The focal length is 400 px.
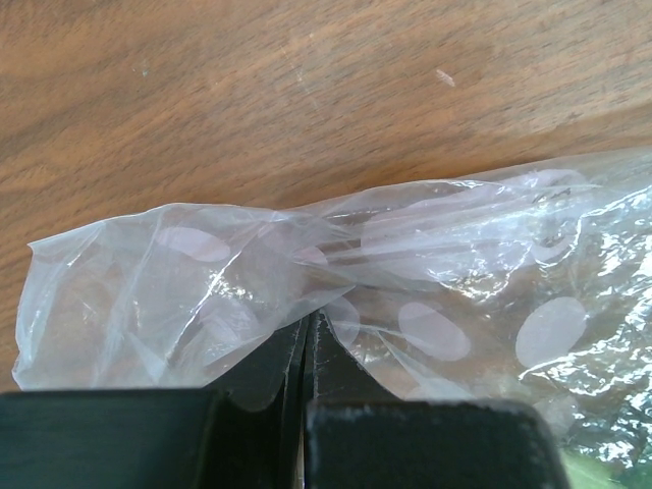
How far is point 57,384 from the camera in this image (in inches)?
7.15

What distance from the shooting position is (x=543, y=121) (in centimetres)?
10.8

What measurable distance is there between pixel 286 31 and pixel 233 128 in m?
0.034

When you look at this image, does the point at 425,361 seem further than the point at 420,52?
Yes

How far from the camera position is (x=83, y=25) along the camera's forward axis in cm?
12.4

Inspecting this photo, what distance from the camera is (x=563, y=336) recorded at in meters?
0.126

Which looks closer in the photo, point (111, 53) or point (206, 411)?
point (206, 411)

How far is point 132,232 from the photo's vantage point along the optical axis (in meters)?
0.148

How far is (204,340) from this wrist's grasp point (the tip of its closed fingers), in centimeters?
4.2

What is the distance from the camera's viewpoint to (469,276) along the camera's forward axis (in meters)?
0.124

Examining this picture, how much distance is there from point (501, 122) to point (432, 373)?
0.280 ft

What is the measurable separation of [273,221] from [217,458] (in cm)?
10.0

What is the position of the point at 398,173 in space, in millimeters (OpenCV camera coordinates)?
(20, -23, 122)

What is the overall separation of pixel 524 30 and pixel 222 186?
10.0 centimetres

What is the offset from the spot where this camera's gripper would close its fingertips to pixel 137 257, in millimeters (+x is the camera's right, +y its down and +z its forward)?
(-66, -21, 1)

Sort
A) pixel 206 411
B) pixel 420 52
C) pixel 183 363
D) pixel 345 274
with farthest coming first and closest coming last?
pixel 183 363 → pixel 345 274 → pixel 420 52 → pixel 206 411

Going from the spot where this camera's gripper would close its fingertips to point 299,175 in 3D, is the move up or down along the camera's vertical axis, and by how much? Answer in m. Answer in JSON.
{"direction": "up", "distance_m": 0.048}

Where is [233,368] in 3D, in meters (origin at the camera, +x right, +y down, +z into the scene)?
(-0.022, 0.027, 0.088)

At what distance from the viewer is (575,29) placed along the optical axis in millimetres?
97

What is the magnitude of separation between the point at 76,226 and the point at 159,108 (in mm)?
66

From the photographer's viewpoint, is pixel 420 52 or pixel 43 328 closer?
pixel 420 52

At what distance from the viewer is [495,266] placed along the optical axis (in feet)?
0.397

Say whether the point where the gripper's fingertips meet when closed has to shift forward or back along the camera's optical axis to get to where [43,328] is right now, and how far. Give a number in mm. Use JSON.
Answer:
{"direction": "forward", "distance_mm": 26}

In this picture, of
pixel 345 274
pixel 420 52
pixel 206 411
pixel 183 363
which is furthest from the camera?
pixel 183 363

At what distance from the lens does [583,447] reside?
0.133 metres

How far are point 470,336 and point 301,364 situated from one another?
0.067m

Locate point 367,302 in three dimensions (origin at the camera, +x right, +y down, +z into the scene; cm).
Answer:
(1.2, 1.9, 13.7)
